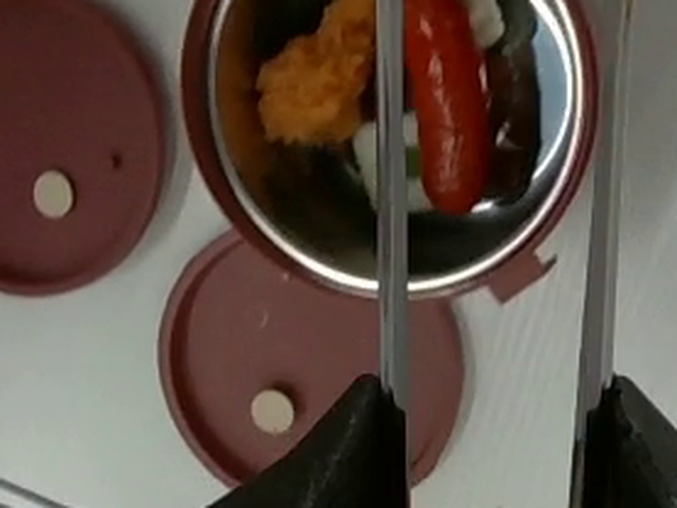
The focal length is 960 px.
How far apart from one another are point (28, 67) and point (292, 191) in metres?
0.17

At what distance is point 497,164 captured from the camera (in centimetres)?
36.8

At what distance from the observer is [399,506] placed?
0.14 meters

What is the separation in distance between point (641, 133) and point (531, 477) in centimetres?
16.4

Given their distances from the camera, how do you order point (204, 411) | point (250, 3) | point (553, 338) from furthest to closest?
point (204, 411), point (553, 338), point (250, 3)

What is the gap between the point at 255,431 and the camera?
46.6cm

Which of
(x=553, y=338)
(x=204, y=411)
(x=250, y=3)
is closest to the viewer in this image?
(x=250, y=3)

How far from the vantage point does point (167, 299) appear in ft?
1.52

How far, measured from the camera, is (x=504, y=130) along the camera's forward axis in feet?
1.21

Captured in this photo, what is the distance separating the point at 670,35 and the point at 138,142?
0.24 metres

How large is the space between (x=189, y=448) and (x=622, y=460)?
39.4 centimetres

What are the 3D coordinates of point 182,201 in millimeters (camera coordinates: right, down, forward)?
(-70, -24, 460)

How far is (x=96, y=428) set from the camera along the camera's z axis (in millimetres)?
505

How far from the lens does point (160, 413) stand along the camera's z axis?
49.0 cm

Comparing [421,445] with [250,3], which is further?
[421,445]

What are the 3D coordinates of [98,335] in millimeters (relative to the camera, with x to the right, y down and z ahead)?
(-115, 40, 492)

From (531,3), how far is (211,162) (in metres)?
0.13

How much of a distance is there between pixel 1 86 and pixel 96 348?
0.430 ft

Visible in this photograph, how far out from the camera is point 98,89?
45.6 centimetres

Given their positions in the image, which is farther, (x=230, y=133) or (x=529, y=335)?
(x=529, y=335)

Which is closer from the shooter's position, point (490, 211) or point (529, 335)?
point (490, 211)

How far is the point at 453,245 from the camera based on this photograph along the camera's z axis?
35.5cm

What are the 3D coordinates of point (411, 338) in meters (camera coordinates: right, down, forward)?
(0.033, 0.038, 0.428)
